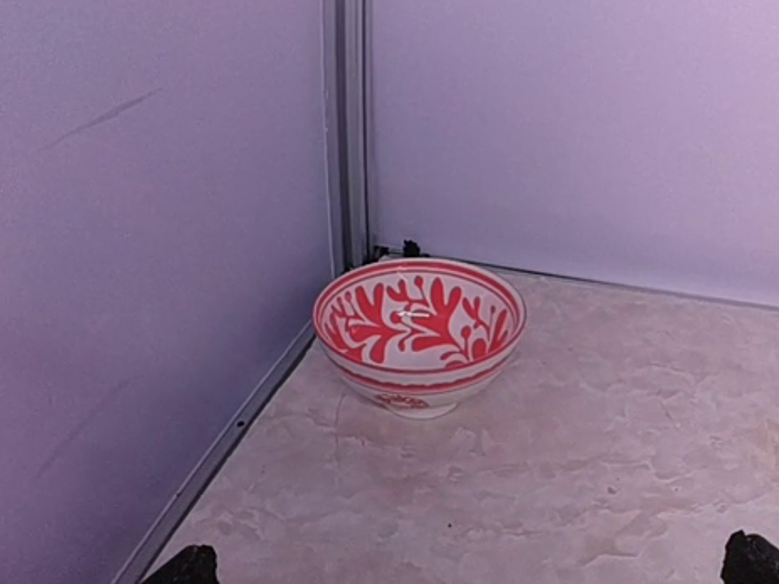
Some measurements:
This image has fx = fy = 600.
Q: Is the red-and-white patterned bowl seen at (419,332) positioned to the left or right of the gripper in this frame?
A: left
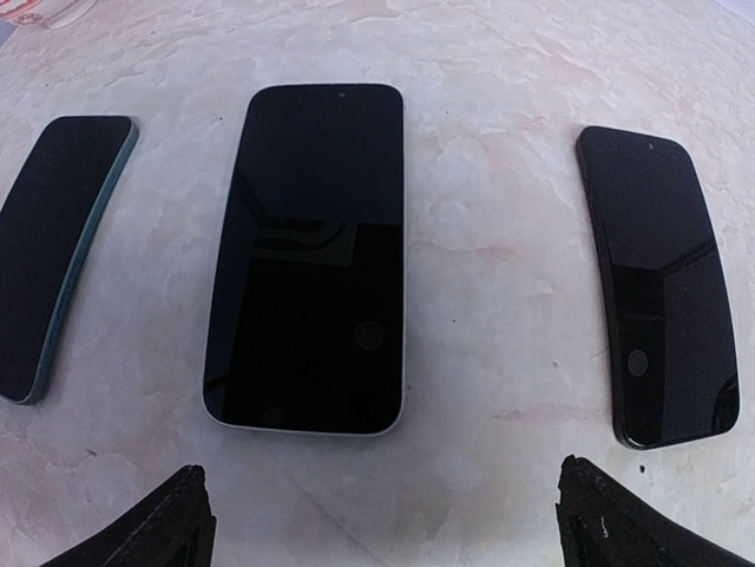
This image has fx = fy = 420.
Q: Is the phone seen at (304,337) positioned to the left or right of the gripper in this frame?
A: left
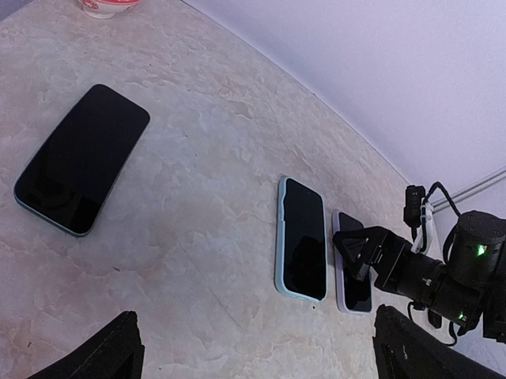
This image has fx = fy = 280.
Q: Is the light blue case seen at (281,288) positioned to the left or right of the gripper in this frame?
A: right
